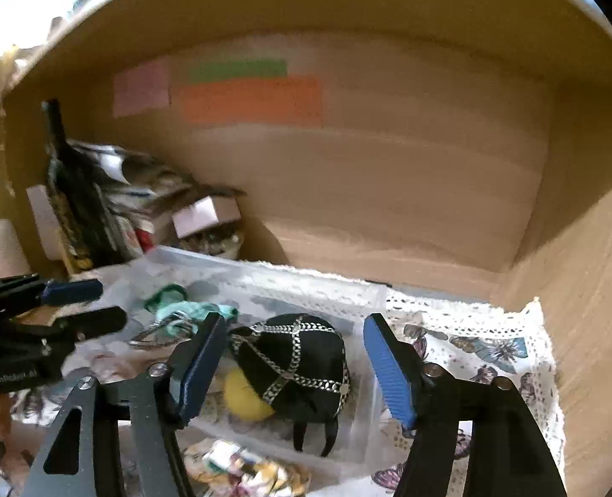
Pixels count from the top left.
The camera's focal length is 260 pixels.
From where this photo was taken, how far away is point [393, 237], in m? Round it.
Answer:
Roughly 0.35 m from the viewpoint.
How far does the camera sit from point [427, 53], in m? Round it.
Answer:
0.22 m, roughly.
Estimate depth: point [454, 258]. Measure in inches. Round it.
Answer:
It's about 13 in away.
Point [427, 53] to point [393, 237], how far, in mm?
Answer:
Roughly 254 mm.
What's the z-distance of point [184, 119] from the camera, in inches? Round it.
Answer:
The depth is 13 in.
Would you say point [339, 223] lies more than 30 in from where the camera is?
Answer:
no
